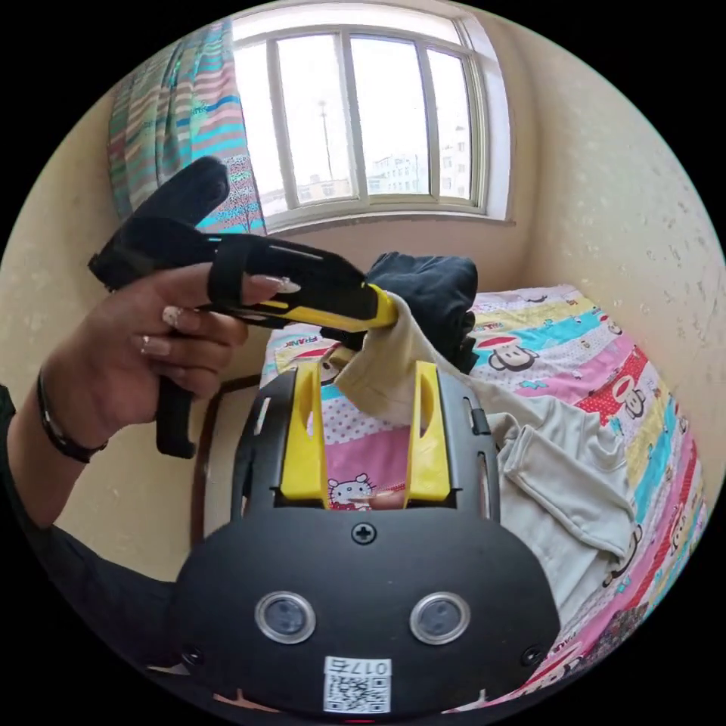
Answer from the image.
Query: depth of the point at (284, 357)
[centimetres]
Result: 56.6 cm, roughly.
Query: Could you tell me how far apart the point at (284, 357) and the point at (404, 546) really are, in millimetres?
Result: It comes to 576 mm.
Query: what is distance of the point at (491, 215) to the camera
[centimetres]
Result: It's roughly 98.0 cm from the lens.
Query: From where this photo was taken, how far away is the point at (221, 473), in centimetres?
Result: Roughly 102.3 cm.
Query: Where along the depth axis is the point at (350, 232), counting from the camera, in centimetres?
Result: Estimated at 91.3 cm.
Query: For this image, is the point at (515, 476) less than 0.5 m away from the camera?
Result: yep
